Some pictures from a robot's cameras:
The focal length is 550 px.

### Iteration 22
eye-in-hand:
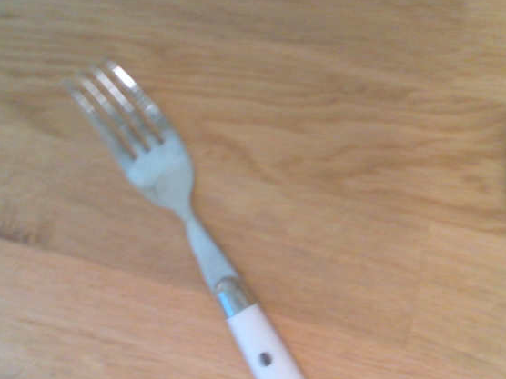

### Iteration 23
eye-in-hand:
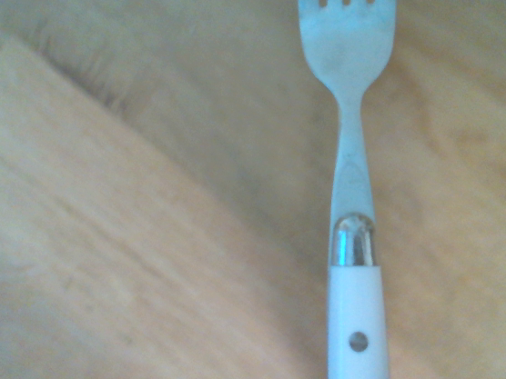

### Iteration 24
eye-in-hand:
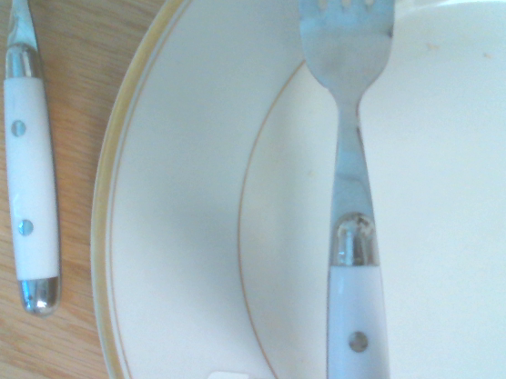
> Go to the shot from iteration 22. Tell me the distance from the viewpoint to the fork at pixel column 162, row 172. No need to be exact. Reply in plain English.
22 centimetres, roughly.
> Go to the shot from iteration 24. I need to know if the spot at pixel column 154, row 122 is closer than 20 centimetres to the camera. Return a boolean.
True
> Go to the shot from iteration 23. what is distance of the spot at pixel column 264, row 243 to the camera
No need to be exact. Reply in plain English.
17 centimetres or so.
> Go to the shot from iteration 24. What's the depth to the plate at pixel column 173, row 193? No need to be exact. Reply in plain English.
Its depth is about 18 centimetres.
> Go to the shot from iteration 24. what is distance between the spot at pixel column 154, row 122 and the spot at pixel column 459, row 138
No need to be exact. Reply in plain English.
Roughly 10 centimetres.
